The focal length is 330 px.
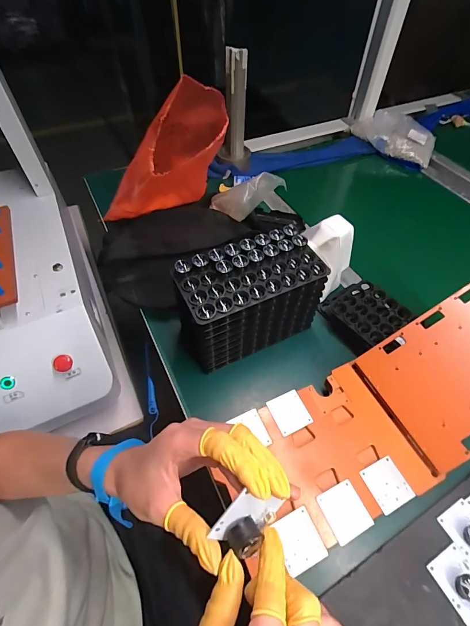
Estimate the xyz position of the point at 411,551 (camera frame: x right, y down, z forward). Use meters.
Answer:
(0.194, 0.261, 0.370)

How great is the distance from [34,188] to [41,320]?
38.4cm

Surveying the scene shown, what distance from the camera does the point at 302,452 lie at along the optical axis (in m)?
0.406

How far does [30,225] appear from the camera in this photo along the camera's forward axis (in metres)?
0.709

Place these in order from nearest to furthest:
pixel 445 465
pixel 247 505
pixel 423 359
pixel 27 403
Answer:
pixel 247 505, pixel 445 465, pixel 423 359, pixel 27 403

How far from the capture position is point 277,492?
0.755ft

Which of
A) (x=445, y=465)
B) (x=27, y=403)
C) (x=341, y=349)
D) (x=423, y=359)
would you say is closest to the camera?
(x=445, y=465)

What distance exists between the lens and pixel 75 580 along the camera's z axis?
404 mm

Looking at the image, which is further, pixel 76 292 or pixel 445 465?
pixel 76 292

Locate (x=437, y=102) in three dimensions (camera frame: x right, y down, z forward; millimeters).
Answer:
(699, -732, 1074)

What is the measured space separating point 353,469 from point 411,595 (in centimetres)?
12.2

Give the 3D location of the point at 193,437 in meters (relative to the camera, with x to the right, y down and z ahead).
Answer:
(-0.030, 0.090, 0.247)

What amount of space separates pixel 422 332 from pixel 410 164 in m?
0.629

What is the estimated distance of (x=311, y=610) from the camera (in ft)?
0.636

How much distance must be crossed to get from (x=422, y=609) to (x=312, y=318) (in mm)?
353

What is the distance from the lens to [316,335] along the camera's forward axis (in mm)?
536

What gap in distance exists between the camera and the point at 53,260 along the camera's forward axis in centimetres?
64.7

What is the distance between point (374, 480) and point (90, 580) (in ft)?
1.163

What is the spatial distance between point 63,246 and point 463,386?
0.725 metres

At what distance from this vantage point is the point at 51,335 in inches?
22.92

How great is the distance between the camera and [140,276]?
59.2 centimetres
